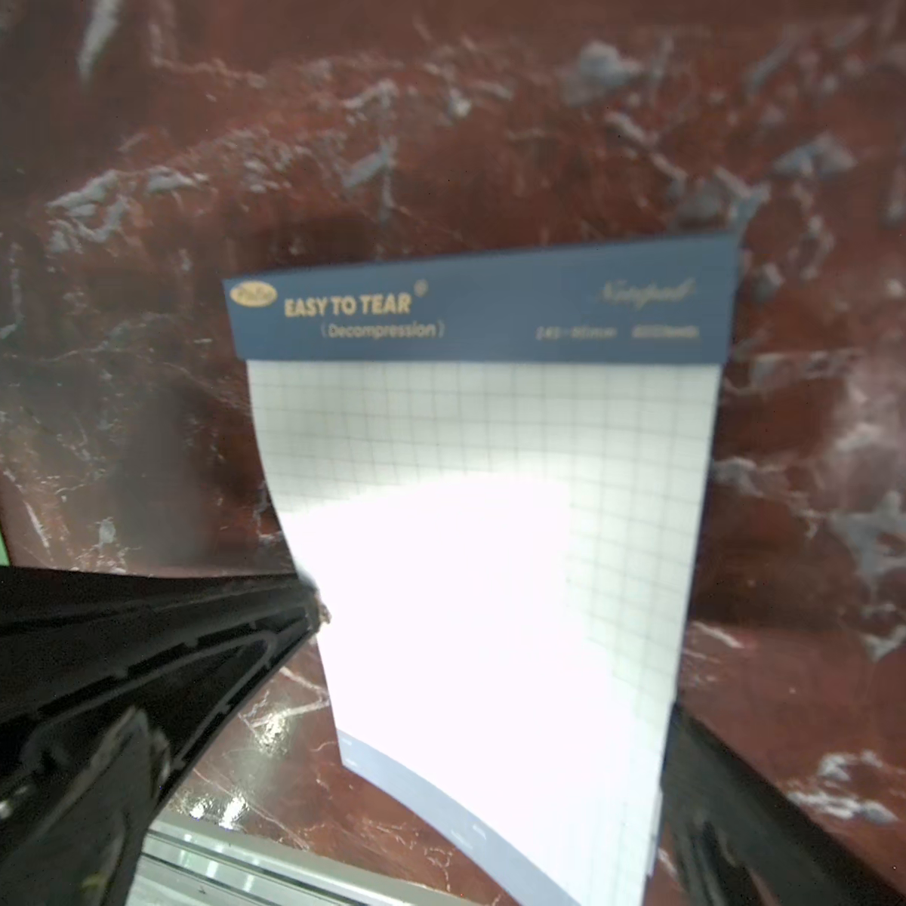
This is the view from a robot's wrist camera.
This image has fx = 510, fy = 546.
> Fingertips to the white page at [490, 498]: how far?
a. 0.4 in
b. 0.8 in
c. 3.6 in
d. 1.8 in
d.
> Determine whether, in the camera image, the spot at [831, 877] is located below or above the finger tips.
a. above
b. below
b.
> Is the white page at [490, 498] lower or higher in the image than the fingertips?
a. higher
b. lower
a.
